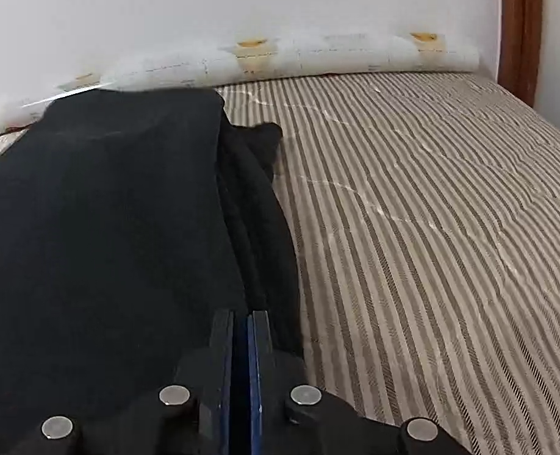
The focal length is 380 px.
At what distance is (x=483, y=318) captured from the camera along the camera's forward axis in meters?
0.17

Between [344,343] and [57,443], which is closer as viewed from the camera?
[57,443]

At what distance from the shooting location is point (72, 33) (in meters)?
0.42

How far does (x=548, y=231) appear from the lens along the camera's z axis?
0.21 metres

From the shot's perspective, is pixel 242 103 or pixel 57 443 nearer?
pixel 57 443

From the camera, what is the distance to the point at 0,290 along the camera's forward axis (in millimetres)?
173

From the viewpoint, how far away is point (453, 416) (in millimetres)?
132

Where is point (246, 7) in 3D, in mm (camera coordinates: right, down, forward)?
(-37, -288, 429)

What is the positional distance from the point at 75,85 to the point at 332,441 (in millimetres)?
577

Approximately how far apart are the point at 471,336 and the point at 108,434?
16.3 cm

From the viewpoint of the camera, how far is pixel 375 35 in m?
0.45

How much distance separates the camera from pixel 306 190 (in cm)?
26.3

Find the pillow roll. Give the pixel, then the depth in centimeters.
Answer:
(293,60), 44.5 centimeters

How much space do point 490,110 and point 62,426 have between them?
0.44m

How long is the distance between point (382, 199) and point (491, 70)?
16.60 inches

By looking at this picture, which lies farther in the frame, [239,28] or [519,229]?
[239,28]

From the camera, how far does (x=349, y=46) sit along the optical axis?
0.45 metres

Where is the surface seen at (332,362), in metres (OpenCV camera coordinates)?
(0.025, 0.061, 0.163)
